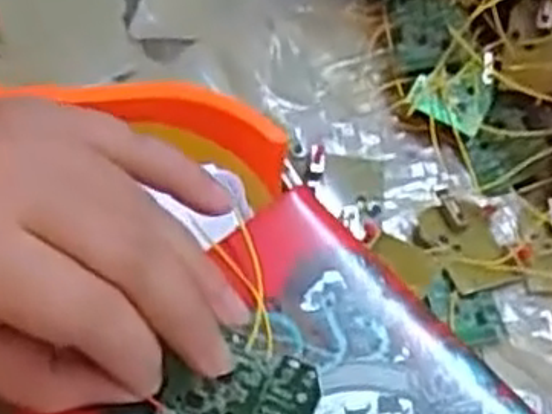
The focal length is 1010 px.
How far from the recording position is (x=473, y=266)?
16.56 inches

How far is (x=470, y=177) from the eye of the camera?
44.4cm

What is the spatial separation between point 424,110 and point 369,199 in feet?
0.158

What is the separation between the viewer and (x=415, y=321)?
315 mm

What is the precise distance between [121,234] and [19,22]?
24.2 cm

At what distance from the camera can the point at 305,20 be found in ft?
1.552

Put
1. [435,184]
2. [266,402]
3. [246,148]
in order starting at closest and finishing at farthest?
[266,402]
[246,148]
[435,184]

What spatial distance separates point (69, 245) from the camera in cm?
25.8

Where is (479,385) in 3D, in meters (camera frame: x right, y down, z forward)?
(0.062, 0.054, 0.307)

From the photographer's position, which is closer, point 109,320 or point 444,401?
point 109,320

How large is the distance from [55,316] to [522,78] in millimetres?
255

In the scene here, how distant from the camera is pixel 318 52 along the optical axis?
471 mm

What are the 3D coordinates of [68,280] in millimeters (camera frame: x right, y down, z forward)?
(-53, 19, 257)

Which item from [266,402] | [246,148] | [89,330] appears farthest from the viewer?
[246,148]

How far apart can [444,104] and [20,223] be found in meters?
0.243

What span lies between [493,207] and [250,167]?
12.1 centimetres

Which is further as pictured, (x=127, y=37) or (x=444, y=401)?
(x=127, y=37)

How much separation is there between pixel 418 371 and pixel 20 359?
11.8cm

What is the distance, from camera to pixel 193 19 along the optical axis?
470 millimetres

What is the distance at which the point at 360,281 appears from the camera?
320 mm

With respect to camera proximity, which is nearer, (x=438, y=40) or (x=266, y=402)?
(x=266, y=402)

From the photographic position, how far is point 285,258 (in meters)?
0.321

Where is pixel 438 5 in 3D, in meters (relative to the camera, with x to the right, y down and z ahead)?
(0.074, -0.093, 0.466)
